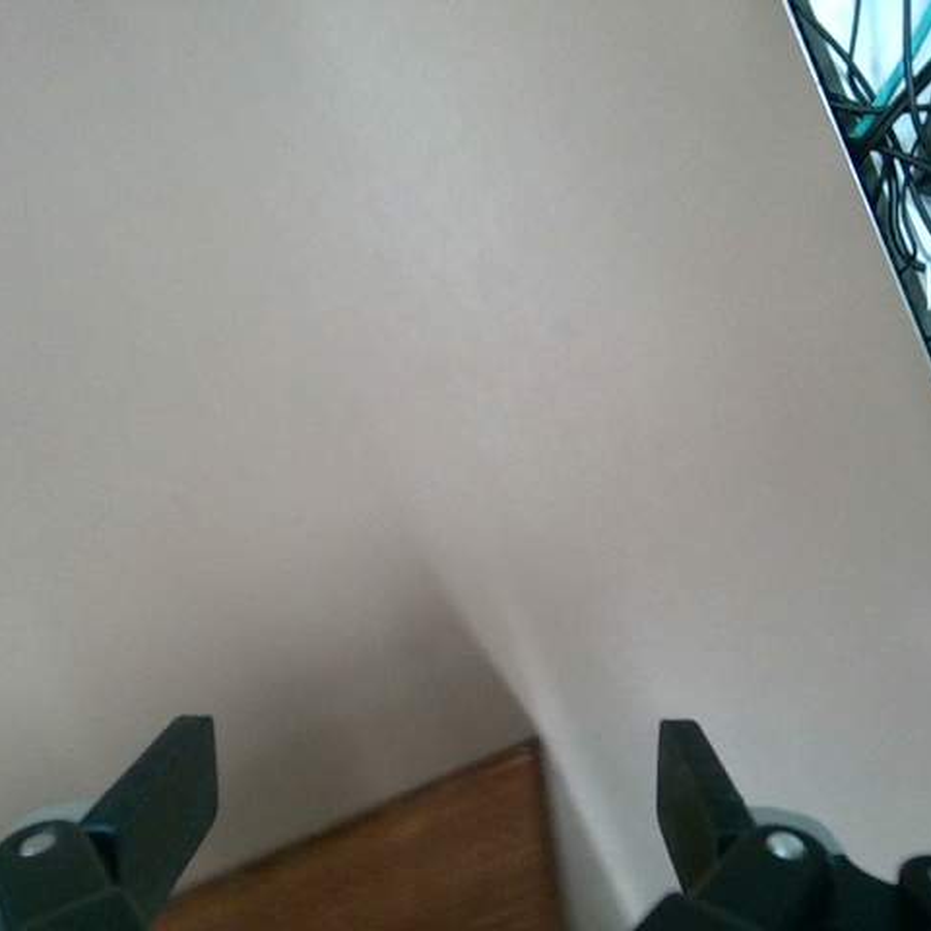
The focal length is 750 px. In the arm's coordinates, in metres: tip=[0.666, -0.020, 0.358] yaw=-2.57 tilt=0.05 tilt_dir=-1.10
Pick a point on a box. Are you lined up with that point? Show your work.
Box: pixel (421, 862)
Where the gripper would land: (467, 541)
Offset right in the image ~ -0.030 m
Offset up in the image ~ -0.177 m
Image right, in the arm's axes = (cos(yaw), sin(yaw)) = (cos(-2.57), sin(-2.57)) = (-0.841, -0.541)
Image up, in the arm's axes = (-sin(yaw), cos(yaw)) = (0.541, -0.841)
Move = offset right * image right + offset up * image up = -0.030 * (-0.841, -0.541) + (-0.177) * (0.541, -0.841) = (-0.071, 0.165) m
Goal = tip + move = (0.666, -0.020) + (-0.071, 0.165) = (0.595, 0.145) m
Distance to move = sqrt((-0.071)**2 + 0.165**2) = 0.180 m
Lined up (within 0.02 m)? 0.180 >= 0.02, so no
